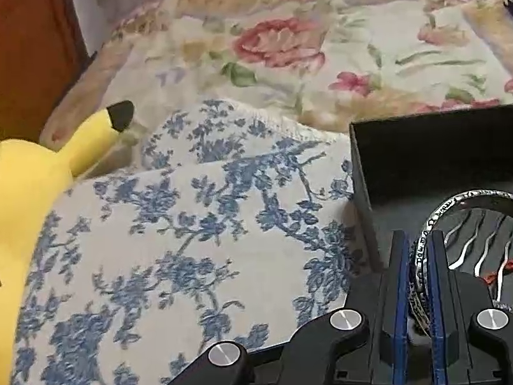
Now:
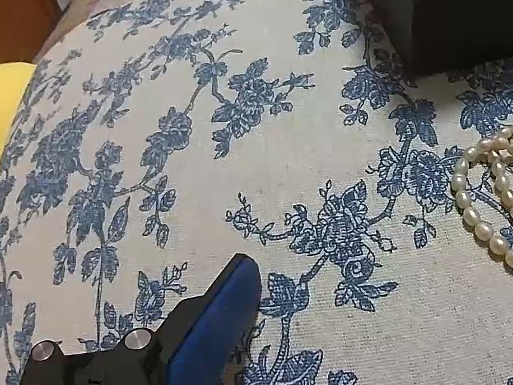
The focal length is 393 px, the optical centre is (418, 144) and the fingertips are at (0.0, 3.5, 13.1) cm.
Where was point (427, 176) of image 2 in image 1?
out of view
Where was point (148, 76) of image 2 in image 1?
[155, 302]
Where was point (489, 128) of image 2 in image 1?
out of view
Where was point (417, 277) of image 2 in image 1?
out of view
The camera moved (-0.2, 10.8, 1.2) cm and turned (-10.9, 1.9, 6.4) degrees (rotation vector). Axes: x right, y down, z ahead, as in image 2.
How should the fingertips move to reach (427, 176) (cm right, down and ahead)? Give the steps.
Same point in image 1: out of view, so can't triangulate
Estimated depth ≈ 14.0 cm
Right of the camera = (x − centre x) × depth ÷ focal length = (427 − 418) × 14.0 ÷ 393 = 0.3 cm
Down from the camera = (y − centre y) × depth ÷ focal length = (176 − 144) × 14.0 ÷ 393 = 1.1 cm
From the fingertips = (right, down, depth) − fingertips = (0.3, 1.1, 14.0) − (0.0, 3.5, 13.1) = (0.3, -2.4, 0.9) cm
Is that point where the fingertips would close? no
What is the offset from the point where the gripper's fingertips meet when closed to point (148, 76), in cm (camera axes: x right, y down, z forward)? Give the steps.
Same point in image 1: (155, 302)
Lens distortion: too large to triangulate
Estimated depth ≈ 17.0 cm
Right of the camera ≈ -14.3 cm
Down from the camera ≈ -3.6 cm
From the fingertips = (right, down, depth) − fingertips = (-14.3, -3.6, 17.0) − (0.0, 3.5, 13.1) = (-14.3, -7.1, 3.9) cm
Is that point where the fingertips would close? no
